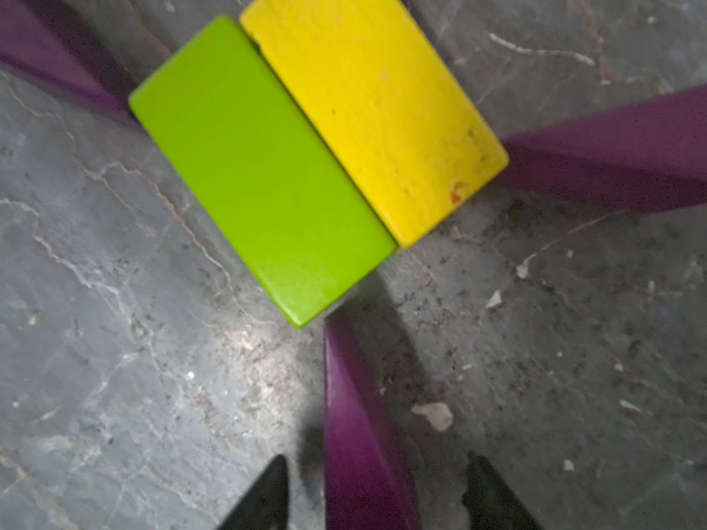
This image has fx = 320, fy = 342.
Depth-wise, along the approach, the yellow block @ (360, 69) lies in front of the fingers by 2cm.
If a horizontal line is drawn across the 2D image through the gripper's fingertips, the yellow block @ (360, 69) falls above it.
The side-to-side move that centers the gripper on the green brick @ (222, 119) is 4cm left.
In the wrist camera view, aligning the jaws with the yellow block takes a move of 1cm left and 10cm up.
